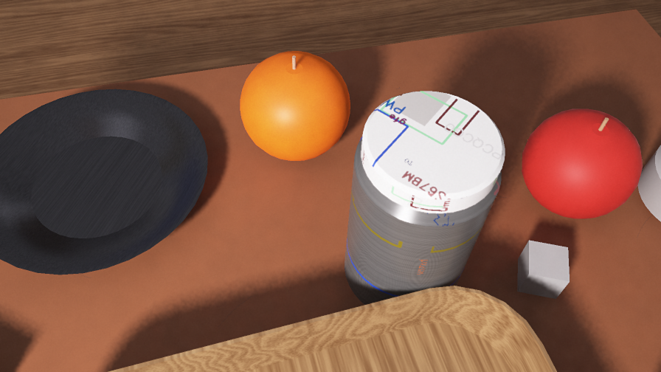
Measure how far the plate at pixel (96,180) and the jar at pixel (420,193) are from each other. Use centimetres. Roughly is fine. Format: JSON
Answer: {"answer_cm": 27}
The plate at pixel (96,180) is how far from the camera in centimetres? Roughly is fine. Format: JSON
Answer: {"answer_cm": 42}
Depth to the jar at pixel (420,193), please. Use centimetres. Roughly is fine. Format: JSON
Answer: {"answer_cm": 26}
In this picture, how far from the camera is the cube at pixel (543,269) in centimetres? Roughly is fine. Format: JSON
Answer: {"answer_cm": 37}
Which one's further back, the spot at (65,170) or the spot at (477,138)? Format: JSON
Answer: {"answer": "spot at (65,170)"}
